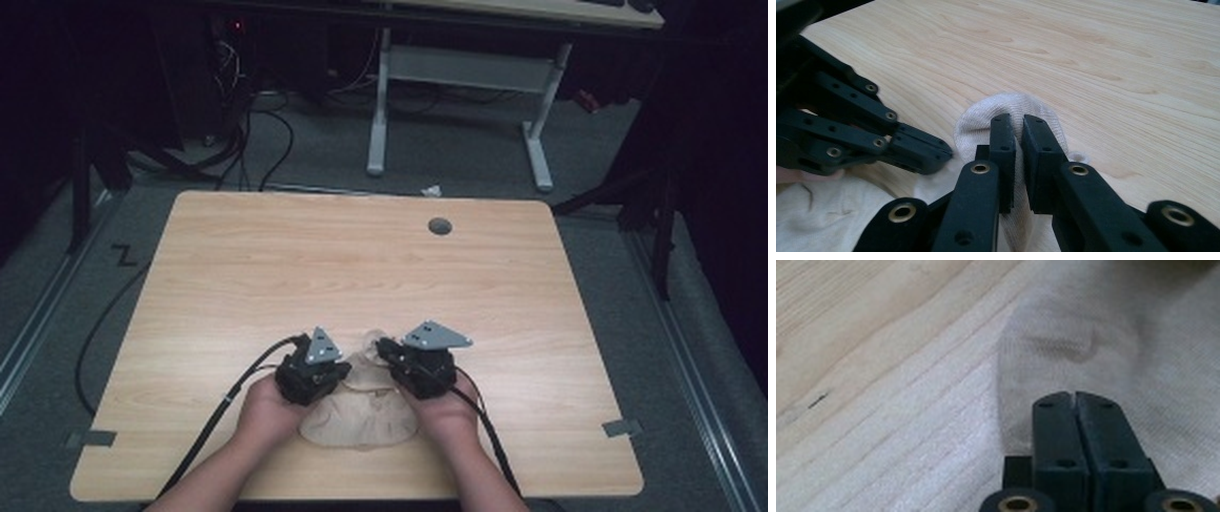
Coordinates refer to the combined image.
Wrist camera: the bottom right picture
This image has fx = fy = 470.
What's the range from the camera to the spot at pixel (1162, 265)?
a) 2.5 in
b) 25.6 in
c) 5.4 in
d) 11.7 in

c)

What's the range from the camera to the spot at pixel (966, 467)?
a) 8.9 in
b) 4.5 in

b)

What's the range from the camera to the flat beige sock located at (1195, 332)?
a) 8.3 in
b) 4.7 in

b)

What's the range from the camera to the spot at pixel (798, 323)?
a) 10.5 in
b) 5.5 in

b)

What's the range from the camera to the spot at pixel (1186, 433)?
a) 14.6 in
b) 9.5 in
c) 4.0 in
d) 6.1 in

c)

